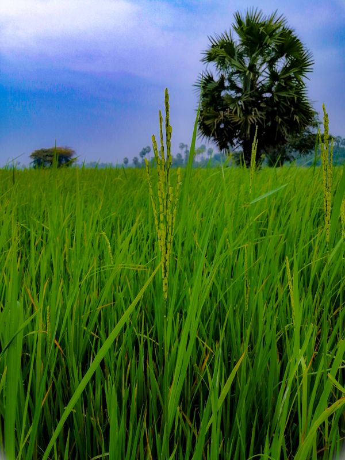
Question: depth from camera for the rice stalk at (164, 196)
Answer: 58.1 cm

